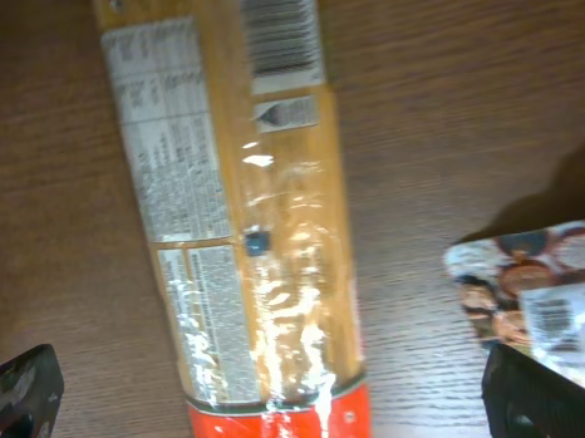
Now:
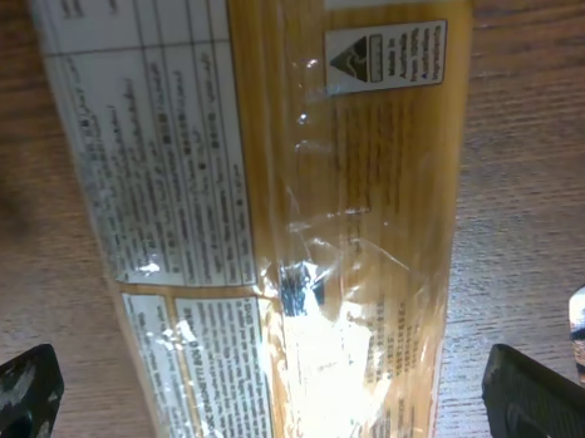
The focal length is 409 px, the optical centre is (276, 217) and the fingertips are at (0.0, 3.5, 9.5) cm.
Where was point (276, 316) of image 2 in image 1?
[244, 256]
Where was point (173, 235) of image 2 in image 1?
[186, 211]
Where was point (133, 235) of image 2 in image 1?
[165, 213]
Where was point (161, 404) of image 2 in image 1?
[180, 325]
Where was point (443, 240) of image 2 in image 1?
[336, 209]
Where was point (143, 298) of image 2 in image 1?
[170, 251]
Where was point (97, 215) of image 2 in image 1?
[144, 204]
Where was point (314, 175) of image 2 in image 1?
[257, 174]
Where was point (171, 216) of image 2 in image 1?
[184, 200]
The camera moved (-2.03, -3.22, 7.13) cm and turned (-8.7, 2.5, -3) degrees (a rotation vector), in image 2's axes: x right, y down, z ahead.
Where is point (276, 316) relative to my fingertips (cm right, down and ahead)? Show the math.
Same point in image 1: (244, 256)
Lens distortion: small
Corrected for the turn = (244, 256) rotated by (8.7, -2.5, 3) degrees = (226, 192)
Shift in y = 192 - 316 = -124 px
Pixels from centre = 192 - 217 = -25 px
Depth = (focal length * move down - pixels from centre * move ahead) / shift = (409 * (-3.22) - (-25) * 7.13) / (-124) = (-1316.98 - (-178.25)) / (-124) = -1138.73 / (-124) = 9.2 cm
Right of the camera = (x - centre x) * depth / focal length = (276 - 276) * 9.2 / 409 = 0.0 cm
Down from the camera = (y - centre y) * depth / focal length = (316 - 217) * 9.2 / 409 = 2.2 cm
From the fingertips = (right, down, depth) - fingertips = (0.0, 2.2, 9.2) - (0.0, 3.5, 9.5) = (0.0, -1.3, -0.3) cm
Between the fingers? maybe
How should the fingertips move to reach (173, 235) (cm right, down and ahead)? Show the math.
Same point in image 1: (186, 211)
Lens distortion: small
Corrected for the turn = (186, 211) rotated by (8.7, -2.5, 3) degrees = (168, 143)
Shift in y = 143 - 235 = -92 px
Pixels from centre = 143 - 217 = -74 px
Depth = (focal length * move down - pixels from centre * move ahead) / shift = (409 * (-3.22) - (-74) * 7.13) / (-92) = (-1316.98 - (-527.62)) / (-92) = -789.36 / (-92) = 8.6 cm
Right of the camera = (x - centre x) * depth / focal length = (173 - 276) * 8.6 / 409 = -2.2 cm
Down from the camera = (y - centre y) * depth / focal length = (235 - 217) * 8.6 / 409 = 0.4 cm
From the fingertips = (right, down, depth) - fingertips = (-2.2, 0.4, 8.6) - (0.0, 3.5, 9.5) = (-2.2, -3.1, -0.9) cm
Between the fingers? no
